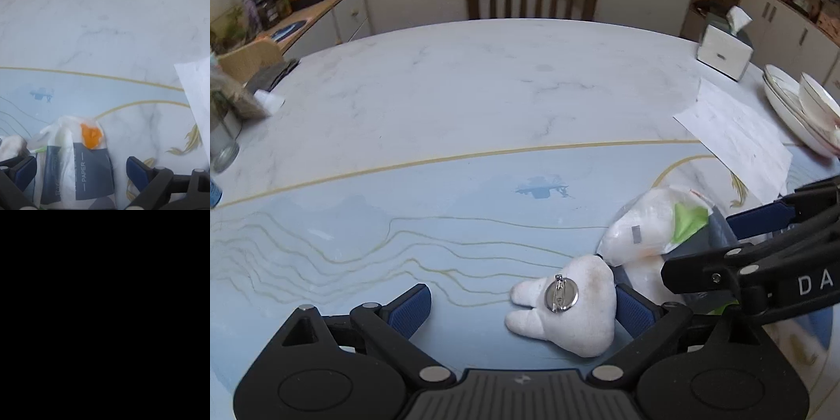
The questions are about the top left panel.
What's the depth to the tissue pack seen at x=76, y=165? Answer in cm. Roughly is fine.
It's roughly 13 cm from the lens.
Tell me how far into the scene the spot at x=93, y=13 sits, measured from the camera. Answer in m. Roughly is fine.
Close to 0.31 m.
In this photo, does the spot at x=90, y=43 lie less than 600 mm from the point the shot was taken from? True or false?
True.
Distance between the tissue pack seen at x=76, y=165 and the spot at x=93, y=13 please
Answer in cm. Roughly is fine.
28 cm
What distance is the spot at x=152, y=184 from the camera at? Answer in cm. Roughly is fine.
Estimated at 8 cm.
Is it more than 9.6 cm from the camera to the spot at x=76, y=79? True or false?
True.
